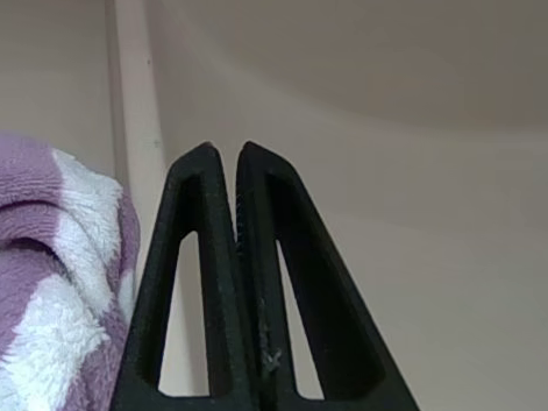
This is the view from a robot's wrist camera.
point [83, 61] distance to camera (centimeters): 43.2
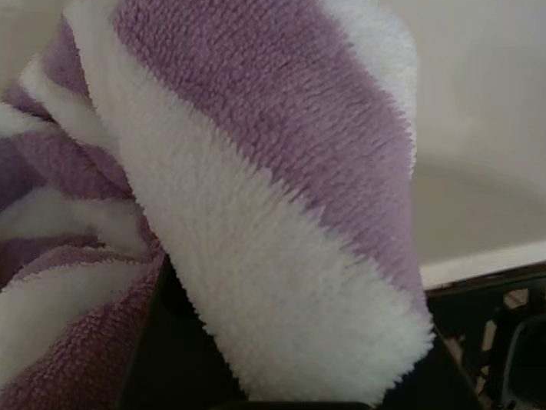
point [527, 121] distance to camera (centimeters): 33.5
